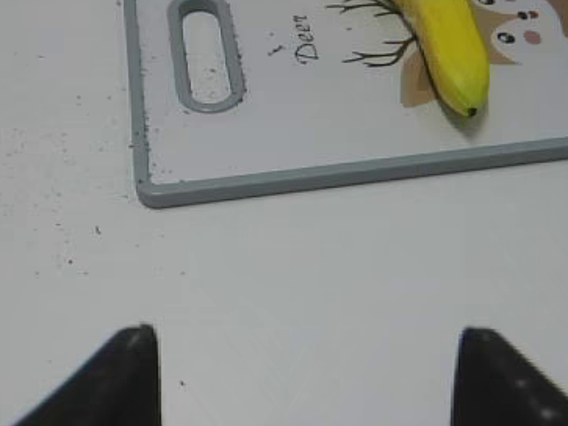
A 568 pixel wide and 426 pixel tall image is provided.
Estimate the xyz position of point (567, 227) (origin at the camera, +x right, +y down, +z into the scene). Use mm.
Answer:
(149, 8, 404)

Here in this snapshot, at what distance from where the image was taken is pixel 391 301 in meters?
0.38

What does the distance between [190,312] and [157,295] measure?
2.0 centimetres

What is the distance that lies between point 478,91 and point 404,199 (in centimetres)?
7.4

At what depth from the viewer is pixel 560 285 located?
1.260 ft

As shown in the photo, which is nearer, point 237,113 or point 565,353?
point 565,353

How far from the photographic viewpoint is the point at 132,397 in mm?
101

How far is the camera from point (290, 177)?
1.372 feet

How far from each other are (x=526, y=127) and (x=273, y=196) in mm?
153

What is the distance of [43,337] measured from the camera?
374 mm

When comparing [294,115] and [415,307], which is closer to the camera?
[415,307]

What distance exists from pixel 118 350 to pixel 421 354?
27.5 centimetres

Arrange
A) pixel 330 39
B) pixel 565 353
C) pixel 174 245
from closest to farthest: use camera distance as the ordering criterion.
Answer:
pixel 565 353 < pixel 174 245 < pixel 330 39

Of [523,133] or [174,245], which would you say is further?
[523,133]

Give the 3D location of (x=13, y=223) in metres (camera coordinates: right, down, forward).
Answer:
(-0.144, 0.005, 0.414)

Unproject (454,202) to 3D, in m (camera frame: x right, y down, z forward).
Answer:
(0.093, -0.006, 0.417)

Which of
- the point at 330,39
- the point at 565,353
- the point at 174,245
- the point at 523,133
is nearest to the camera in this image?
the point at 565,353

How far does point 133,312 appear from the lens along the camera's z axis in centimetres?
38.1

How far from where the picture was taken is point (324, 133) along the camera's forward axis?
1.451 feet

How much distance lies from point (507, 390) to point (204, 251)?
31.2cm

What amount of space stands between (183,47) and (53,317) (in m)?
0.20

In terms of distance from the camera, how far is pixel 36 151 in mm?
443

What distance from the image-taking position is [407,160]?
425mm
